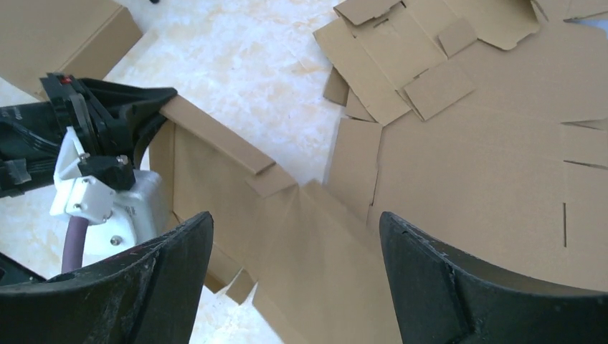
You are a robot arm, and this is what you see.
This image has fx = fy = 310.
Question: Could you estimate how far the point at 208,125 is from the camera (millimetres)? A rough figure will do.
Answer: ~278 millimeters

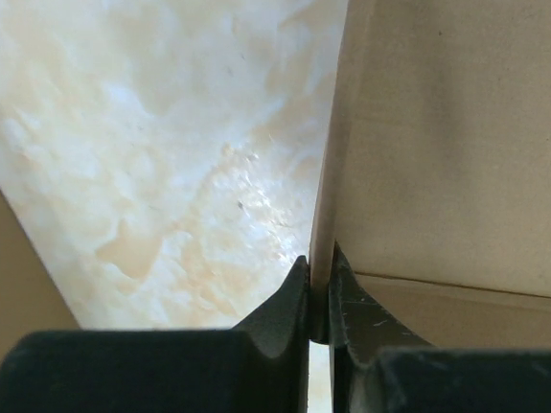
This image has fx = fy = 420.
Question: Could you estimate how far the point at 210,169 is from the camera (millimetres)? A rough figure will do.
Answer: ~194 millimeters

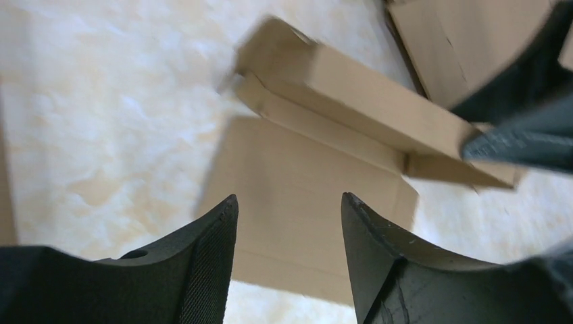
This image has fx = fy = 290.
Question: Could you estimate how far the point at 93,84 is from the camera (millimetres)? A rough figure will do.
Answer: ~250 millimeters

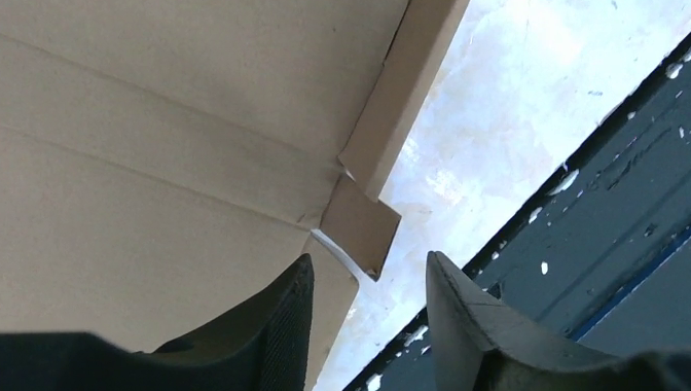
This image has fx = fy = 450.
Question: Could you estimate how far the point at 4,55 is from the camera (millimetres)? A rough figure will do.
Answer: ~155 millimeters

